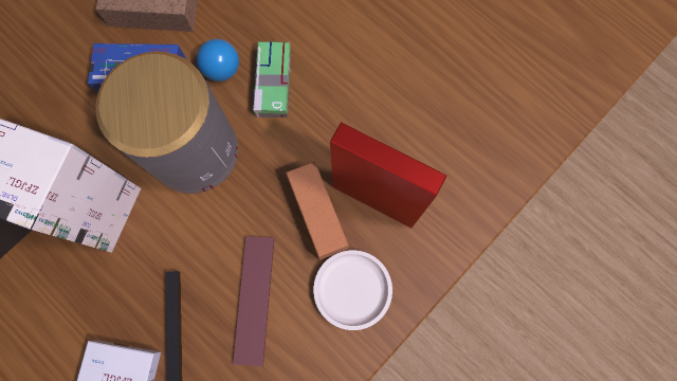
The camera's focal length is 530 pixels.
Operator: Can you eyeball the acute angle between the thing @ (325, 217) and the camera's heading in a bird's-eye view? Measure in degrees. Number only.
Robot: 20
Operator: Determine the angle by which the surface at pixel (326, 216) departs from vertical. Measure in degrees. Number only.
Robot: 90
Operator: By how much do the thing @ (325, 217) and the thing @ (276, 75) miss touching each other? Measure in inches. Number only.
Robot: 2
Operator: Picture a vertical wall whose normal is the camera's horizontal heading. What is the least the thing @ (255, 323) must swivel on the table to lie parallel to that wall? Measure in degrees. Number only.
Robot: 87
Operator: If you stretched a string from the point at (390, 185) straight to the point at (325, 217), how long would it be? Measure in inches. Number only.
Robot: 3
